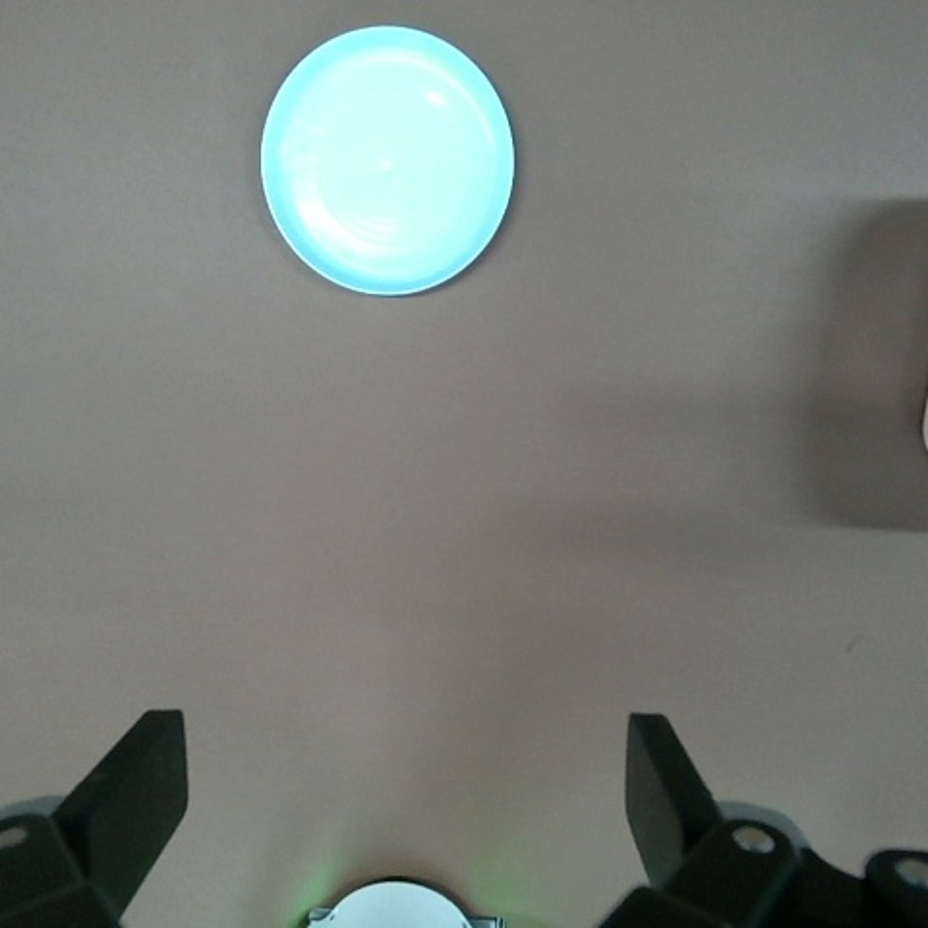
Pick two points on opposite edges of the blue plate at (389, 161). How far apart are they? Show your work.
Actual span ≈ 18.6 cm
Opposite edges: (261, 160), (515, 160)
Apparent span = 515 - 261 = 254 px
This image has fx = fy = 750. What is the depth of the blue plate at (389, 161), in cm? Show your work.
Depth = focal length · actual span / apparent span = 750 · 18.6 / 254 = 54.9 cm
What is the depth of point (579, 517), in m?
0.617
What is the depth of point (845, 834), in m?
0.678
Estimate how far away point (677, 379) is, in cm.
59.0
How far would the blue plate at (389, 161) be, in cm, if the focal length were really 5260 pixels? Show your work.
Depth = focal length · actual span / apparent span = 5260 · 18.6 / 254 = 385.2 cm
